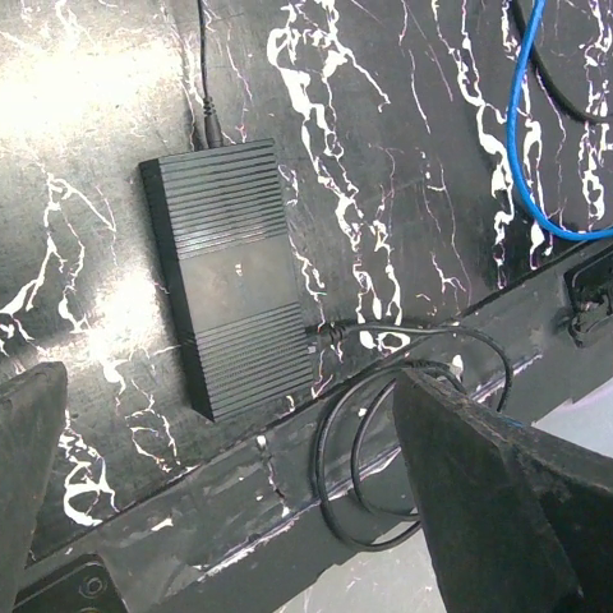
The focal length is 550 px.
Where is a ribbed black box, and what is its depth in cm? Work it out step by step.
Pixel: (213, 197)
Opposite edges: (205, 151), (259, 403)
Apparent size = sqrt((259 - 205)**2 + (403 - 151)**2) = 258 px
Physical size ~ 13.6 cm
Depth = focal length * physical size / apparent size = 550 * 13.6 / 258 = 29.0 cm
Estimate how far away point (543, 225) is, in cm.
42.1
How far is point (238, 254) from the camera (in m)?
0.29
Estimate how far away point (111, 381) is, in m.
0.29
